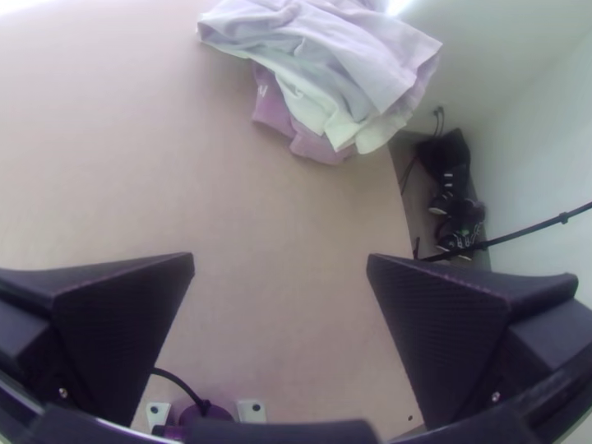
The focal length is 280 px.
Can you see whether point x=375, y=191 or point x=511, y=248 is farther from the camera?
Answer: point x=511, y=248
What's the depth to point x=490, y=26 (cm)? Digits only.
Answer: 65.7
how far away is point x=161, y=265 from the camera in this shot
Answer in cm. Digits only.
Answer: 8.2
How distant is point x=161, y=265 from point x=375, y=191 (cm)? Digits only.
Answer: 29.2
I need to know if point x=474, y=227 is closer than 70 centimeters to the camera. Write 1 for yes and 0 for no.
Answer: 0
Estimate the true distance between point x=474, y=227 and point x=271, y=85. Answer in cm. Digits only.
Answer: 153.5
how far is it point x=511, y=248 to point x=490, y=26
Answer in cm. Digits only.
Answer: 117.4
